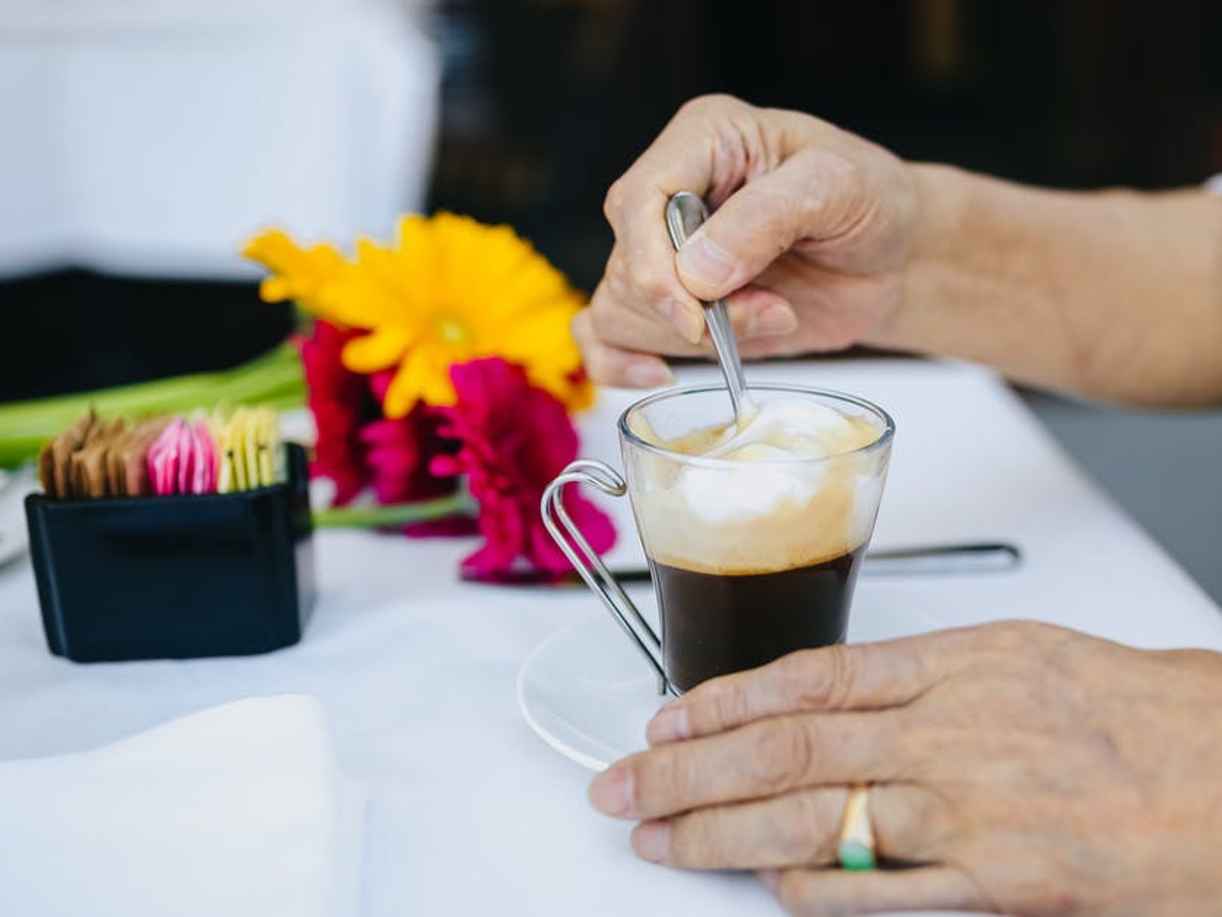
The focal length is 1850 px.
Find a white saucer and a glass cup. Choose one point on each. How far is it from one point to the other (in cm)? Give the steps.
White saucer: pixel (620, 683), depth: about 58.0 cm
Glass cup: pixel (733, 525), depth: about 55.2 cm
Offset in the image plane: about 6.2 cm
Depth offset = 58.0 - 55.2 = 2.8 cm
Distance = sqrt(offset in the image plane^2 + depth offset^2) = sqrt(6.2^2 + 2.8^2) = 6.8 cm
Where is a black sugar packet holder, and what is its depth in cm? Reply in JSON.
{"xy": [173, 569], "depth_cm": 58.9}
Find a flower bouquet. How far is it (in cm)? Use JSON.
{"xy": [442, 385], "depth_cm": 67.6}
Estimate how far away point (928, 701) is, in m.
0.510
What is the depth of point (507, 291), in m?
0.705
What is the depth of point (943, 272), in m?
0.769
